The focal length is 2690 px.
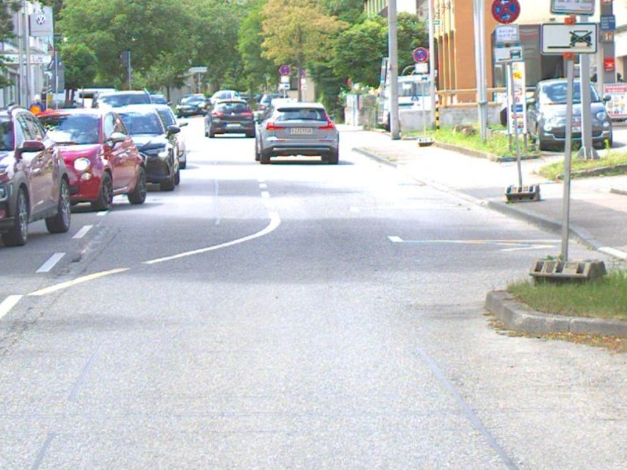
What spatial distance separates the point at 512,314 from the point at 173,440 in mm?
7149

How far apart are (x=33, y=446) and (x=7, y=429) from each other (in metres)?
0.66

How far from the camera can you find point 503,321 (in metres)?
18.3

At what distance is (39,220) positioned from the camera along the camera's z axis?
29587mm

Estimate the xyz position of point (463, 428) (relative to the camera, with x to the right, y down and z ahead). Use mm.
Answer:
(688, 882, 12414)

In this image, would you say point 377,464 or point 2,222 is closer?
point 377,464

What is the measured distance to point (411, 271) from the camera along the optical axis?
23972 millimetres

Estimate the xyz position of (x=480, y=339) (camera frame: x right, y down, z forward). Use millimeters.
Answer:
(1044, 648, 16850)

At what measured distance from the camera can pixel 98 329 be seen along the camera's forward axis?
1762 cm

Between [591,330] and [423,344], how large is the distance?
3.76 feet

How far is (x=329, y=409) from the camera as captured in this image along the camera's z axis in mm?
13135

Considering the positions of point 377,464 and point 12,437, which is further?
point 12,437

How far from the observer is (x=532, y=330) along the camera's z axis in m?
17.4

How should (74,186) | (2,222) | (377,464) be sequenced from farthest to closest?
(74,186) > (2,222) > (377,464)

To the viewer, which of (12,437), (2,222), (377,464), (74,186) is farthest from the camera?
(74,186)

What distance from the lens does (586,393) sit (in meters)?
13.8

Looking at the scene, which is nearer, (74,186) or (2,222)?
(2,222)

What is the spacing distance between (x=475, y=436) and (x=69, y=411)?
2.11 metres

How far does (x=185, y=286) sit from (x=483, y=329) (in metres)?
4.79

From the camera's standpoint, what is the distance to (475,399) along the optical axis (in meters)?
13.5

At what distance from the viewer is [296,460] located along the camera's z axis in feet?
37.1

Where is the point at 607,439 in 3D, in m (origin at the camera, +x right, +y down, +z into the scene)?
(1.30, 0.90, 11.97)

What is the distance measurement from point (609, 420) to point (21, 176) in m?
17.2
